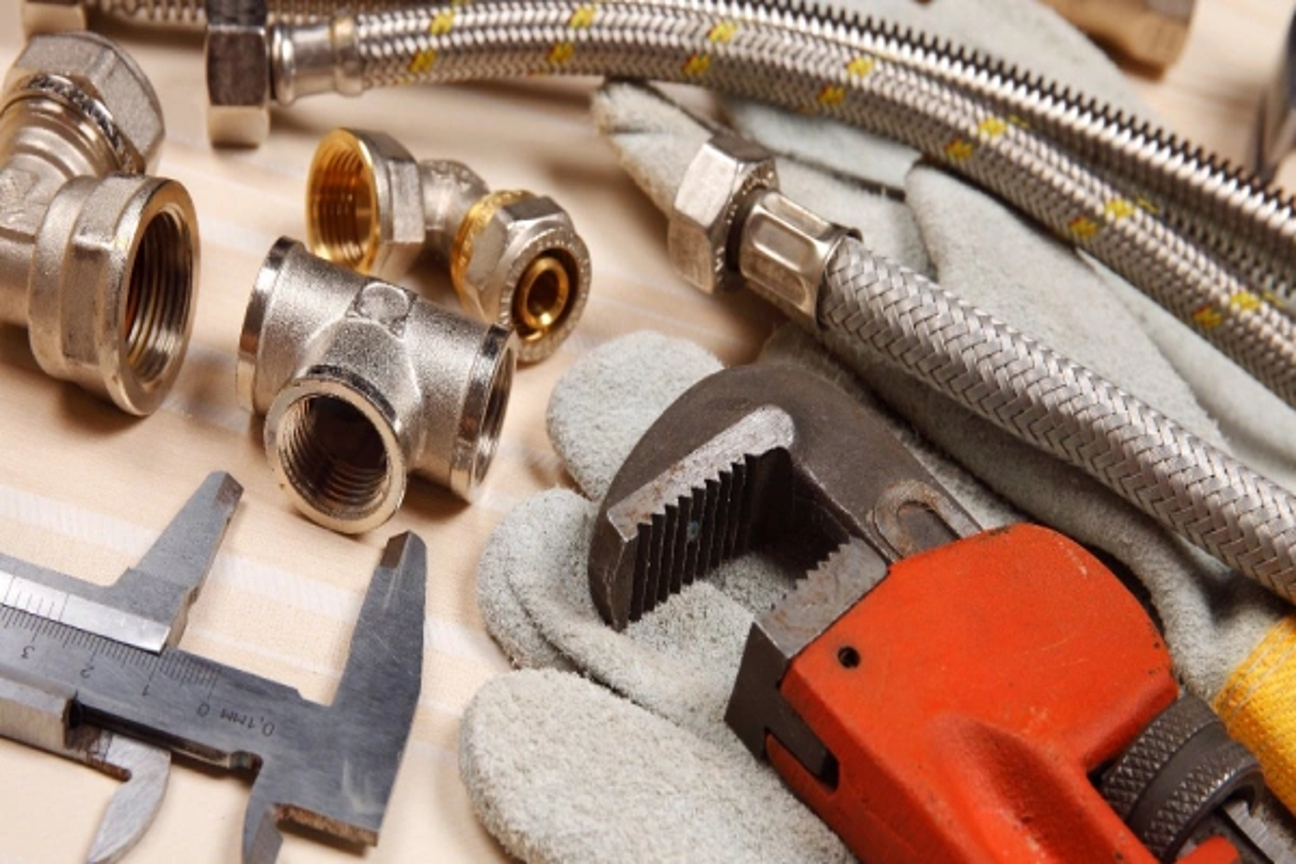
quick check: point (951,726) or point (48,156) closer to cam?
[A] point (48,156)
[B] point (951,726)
B
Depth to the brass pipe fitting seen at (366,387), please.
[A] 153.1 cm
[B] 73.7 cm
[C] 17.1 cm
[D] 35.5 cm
D
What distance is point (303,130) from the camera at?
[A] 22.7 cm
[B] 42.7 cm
B
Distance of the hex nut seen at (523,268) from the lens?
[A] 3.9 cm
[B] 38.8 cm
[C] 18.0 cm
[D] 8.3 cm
B
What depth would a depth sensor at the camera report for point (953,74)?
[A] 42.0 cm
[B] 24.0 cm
A
